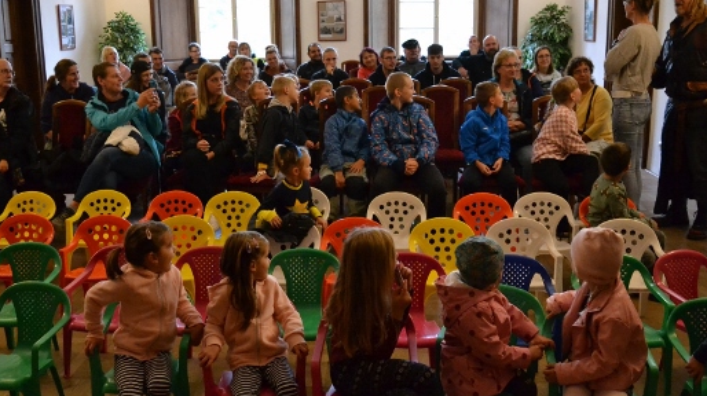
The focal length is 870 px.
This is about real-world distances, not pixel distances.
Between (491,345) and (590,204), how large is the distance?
2180 millimetres

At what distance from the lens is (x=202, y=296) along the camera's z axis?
383 cm

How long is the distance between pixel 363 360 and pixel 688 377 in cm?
169

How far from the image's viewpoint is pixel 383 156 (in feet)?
20.5

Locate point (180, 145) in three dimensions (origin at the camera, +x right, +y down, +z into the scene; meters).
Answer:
(-1.34, -0.41, 6.72)

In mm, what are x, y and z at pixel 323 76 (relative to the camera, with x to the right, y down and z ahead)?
(-328, -1345, 9622)

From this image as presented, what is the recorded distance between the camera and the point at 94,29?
12.8 m

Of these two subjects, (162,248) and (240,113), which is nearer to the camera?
(162,248)

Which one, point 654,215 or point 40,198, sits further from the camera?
point 654,215

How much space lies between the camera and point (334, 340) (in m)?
2.99

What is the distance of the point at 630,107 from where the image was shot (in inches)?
263

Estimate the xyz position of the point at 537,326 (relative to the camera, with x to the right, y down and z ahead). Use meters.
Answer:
(0.69, 0.48, 3.26)

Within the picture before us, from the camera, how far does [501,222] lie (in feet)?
14.1

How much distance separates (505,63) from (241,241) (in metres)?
4.35

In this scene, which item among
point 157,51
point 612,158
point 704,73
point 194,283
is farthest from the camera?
point 157,51

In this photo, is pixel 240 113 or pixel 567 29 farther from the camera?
pixel 567 29

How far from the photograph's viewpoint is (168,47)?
1351 centimetres

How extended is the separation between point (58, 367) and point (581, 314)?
8.06 feet

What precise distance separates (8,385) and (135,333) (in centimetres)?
51

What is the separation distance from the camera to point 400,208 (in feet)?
16.4

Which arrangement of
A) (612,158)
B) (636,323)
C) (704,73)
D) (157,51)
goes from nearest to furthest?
(636,323) → (612,158) → (704,73) → (157,51)

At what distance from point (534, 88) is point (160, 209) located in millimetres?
3717

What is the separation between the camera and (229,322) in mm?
3169
